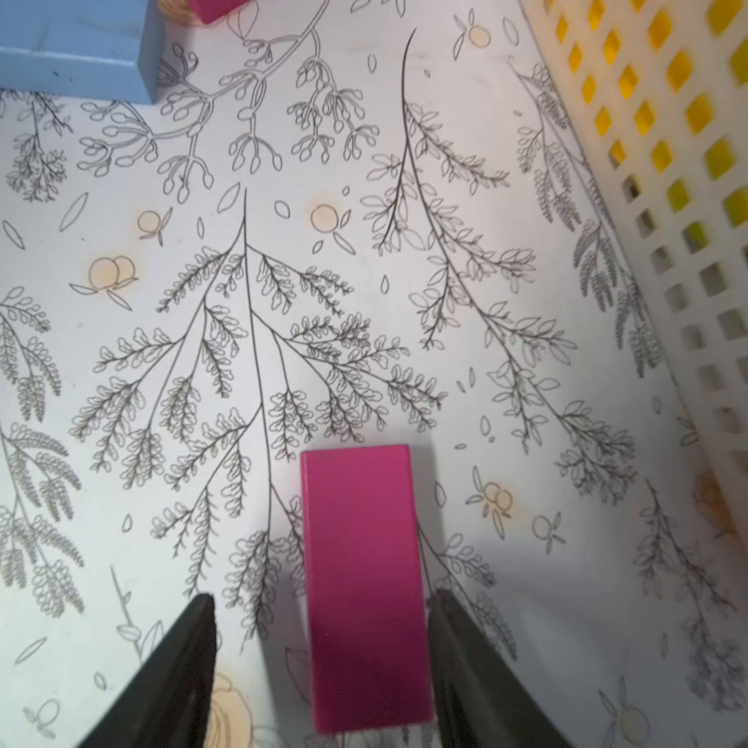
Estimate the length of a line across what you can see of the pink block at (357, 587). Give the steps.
Physical span ≈ 2.8 cm
Endpoints: (307, 592), (420, 583)
Span in pixels = sqrt((420 - 307)^2 + (592 - 583)^2) = 113 px
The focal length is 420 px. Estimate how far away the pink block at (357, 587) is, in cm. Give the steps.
Depth = focal length * physical span / span in pixels = 420 * 2.8 / 113 = 10.4 cm
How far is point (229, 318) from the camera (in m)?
0.130
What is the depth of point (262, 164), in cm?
14.1
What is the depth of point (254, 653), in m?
0.113
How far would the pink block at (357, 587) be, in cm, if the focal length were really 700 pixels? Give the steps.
Depth = focal length * physical span / span in pixels = 700 * 2.8 / 113 = 17.3 cm
